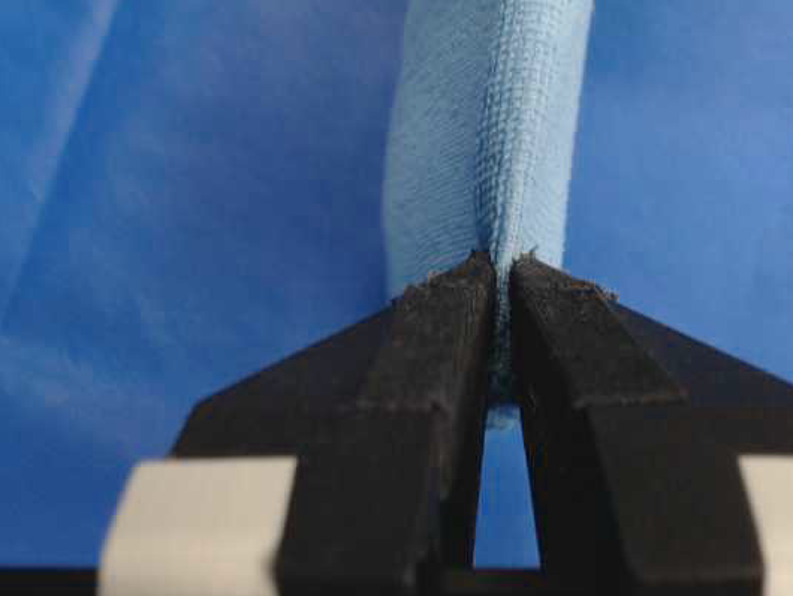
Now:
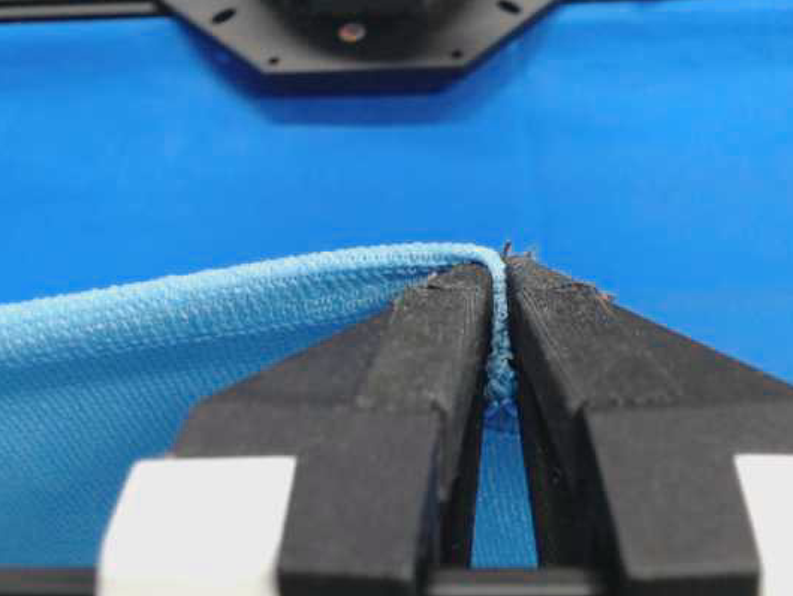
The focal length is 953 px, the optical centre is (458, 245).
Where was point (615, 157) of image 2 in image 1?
out of view
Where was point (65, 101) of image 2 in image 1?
out of view
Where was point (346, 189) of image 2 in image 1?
out of view
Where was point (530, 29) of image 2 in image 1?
out of view
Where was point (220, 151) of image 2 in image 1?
out of view
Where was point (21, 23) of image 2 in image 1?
out of view
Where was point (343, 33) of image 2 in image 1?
out of view
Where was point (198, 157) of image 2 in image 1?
out of view
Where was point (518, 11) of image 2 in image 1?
out of view
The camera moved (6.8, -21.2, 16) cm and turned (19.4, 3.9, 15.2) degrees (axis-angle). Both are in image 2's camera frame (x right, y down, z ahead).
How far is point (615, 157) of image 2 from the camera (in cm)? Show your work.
In image 1: out of view, so can't triangulate
Depth ≈ 39.9 cm
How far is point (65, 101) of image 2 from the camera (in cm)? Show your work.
In image 1: out of view, so can't triangulate
Depth ≈ 41.9 cm
